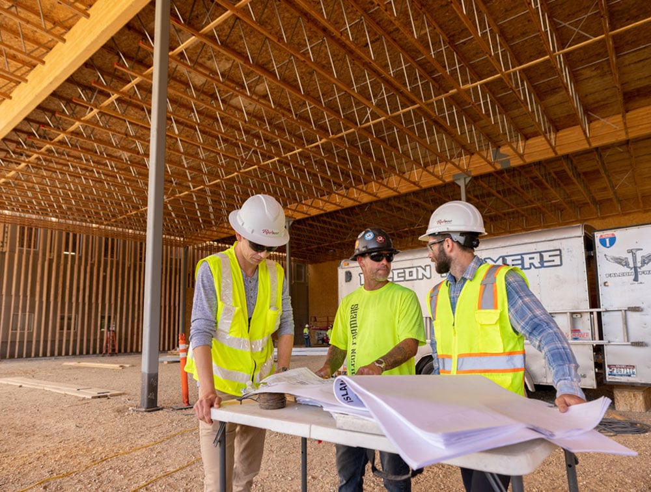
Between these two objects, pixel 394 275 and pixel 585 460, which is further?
pixel 394 275

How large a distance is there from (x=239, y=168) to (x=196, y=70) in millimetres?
6266

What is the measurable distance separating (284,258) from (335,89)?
2070cm

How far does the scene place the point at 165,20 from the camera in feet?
26.3

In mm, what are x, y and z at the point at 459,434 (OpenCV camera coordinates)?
(339, 478, 1149)

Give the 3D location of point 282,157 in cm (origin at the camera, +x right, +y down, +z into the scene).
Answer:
(-130, -271, 1387)

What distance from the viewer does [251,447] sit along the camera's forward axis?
268 cm

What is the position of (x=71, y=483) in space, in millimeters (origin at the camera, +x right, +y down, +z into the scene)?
(-2377, 2234, 4254)

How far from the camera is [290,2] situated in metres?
8.42

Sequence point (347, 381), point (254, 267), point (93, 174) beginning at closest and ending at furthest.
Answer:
point (347, 381) → point (254, 267) → point (93, 174)

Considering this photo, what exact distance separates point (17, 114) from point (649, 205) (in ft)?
74.2

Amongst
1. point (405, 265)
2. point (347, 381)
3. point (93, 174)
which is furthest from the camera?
point (93, 174)

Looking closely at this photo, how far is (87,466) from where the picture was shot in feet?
15.6

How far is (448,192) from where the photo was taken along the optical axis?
19156 mm

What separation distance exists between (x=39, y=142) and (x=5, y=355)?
38.6 ft

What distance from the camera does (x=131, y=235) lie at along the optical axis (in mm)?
23500

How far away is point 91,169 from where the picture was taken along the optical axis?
15.1 metres

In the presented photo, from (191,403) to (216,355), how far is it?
6.25 metres

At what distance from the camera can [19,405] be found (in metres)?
8.19

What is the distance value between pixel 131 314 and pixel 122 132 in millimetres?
13819

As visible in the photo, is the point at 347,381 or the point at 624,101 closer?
the point at 347,381

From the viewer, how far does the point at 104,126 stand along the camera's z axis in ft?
41.2

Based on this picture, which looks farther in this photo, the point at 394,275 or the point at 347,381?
the point at 394,275
